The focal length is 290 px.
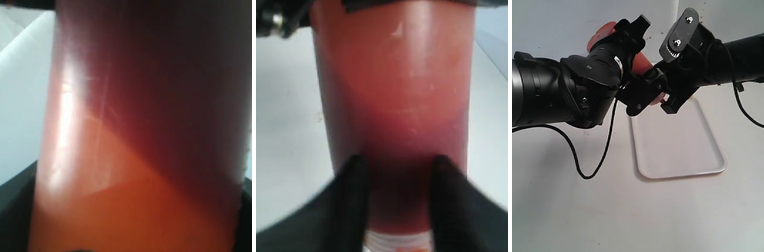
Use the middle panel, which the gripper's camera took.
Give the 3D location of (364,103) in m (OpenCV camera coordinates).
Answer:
(-0.006, -0.007, 0.100)

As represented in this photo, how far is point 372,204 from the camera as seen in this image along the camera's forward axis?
0.379ft

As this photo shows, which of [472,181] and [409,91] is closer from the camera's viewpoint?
[409,91]

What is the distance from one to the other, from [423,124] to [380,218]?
0.04 m

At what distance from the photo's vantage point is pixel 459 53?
0.323 ft

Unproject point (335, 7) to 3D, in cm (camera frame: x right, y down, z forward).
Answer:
(-1.4, -3.7, 9.0)

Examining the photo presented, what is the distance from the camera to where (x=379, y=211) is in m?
0.12

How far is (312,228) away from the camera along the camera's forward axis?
67 millimetres

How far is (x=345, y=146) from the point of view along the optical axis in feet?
0.37

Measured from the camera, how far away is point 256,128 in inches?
13.49

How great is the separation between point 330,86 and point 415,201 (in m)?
0.05

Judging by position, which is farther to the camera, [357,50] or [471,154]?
[471,154]

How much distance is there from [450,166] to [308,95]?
12.06 inches

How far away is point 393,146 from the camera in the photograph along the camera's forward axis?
0.10m

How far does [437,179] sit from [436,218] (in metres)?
0.01

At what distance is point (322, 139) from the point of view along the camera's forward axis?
355 mm

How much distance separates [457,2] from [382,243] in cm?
9.6

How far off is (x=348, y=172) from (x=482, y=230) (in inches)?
1.97

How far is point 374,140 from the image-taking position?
105 mm

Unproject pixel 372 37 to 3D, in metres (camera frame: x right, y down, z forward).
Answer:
(-0.003, -0.028, 0.090)

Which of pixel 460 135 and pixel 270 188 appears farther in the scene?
pixel 270 188

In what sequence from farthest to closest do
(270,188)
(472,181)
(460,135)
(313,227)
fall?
(472,181) > (270,188) > (460,135) > (313,227)

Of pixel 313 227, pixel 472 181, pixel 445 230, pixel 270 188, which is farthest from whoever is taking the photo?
pixel 472 181
